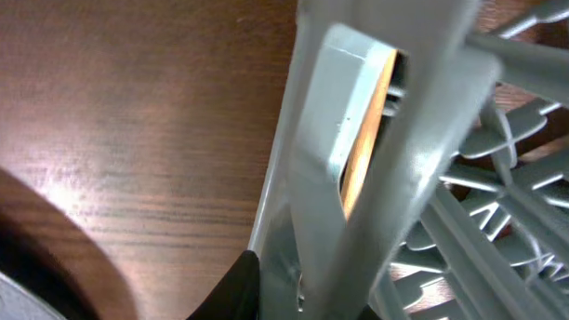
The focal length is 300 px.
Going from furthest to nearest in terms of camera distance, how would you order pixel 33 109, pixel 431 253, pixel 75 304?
pixel 75 304
pixel 431 253
pixel 33 109

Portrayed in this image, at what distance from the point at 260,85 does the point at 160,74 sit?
43 millimetres

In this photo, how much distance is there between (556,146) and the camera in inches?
5.69

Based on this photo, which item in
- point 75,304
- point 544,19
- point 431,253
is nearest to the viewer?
point 544,19

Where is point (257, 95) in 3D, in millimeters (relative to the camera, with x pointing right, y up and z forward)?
(-12, 29, 135)

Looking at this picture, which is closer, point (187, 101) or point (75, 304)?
point (187, 101)

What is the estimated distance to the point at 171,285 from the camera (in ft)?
0.637

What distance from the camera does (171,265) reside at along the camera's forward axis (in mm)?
185

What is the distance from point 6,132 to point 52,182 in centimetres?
3.0

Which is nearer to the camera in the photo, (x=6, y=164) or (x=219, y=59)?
(x=219, y=59)

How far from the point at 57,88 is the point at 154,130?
0.044 meters

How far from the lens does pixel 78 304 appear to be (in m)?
0.200

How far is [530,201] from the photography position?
14.4 cm

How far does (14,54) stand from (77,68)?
0.081ft

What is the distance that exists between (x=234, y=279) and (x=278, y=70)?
0.088m

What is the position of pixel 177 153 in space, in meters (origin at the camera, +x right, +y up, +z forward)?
(-0.053, 0.003, 0.148)

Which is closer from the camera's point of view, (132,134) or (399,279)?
(132,134)

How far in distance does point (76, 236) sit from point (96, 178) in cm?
4.6

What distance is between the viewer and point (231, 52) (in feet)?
0.412

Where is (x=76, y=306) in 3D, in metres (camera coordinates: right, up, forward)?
(-0.137, -0.096, 0.198)

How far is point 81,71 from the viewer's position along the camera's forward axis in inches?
5.04

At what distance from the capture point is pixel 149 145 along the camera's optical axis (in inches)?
5.74

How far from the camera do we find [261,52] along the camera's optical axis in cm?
12.6
